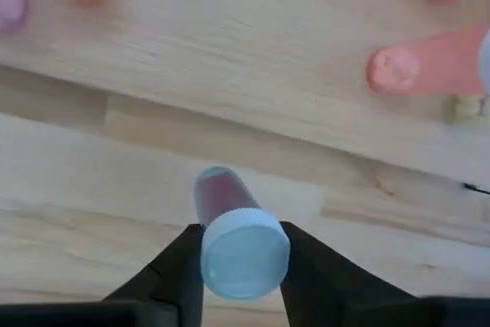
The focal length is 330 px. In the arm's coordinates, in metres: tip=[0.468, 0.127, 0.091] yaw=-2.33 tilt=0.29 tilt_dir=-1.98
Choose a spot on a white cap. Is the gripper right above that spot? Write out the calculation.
White cap: pixel (245, 240)
Where the gripper would land: (237, 239)
Gap right in the image ≈ -0.007 m (measured parallel to the ground, though from here the point appears right of the landing spot)
Gap up in the image ≈ 0.011 m
Image right, in the arm's axes = (cos(yaw), sin(yaw)) = (cos(-2.33), sin(-2.33)) = (-0.688, -0.725)
Image up, in the arm's axes = (-sin(yaw), cos(yaw)) = (0.725, -0.688)
Move = gap right × image right + gap up × image up = -0.007 × (-0.688, -0.725) + 0.011 × (0.725, -0.688) = (0.013, -0.002) m
Goal = tip + move = (0.468, 0.127) + (0.013, -0.002) = (0.481, 0.125) m
Length of the move = √(0.013² + (-0.002)²) = 0.013 m
Lined up (within 0.02 m)? 0.013 < 0.02, so yes
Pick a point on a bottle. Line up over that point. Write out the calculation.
Bottle: pixel (465, 61)
Where the gripper would land: (237, 239)
Gap right in the image ≈ 0.081 m
Gap up in the image ≈ 0.059 m
Image right, in the arm's axes = (cos(yaw), sin(yaw)) = (cos(-2.33), sin(-2.33)) = (-0.688, -0.725)
Image up, in the arm's axes = (-sin(yaw), cos(yaw)) = (0.725, -0.688)
Move = gap right × image right + gap up × image up = 0.081 × (-0.688, -0.725) + 0.059 × (0.725, -0.688) = (-0.013, -0.099) m
Goal = tip + move = (0.468, 0.127) + (-0.013, -0.099) = (0.455, 0.028) m
Length of the move = √((-0.013)² + (-0.099)²) = 0.100 m
Lined up before the move (within 0.02 m)? 0.100 ≥ 0.02, so no
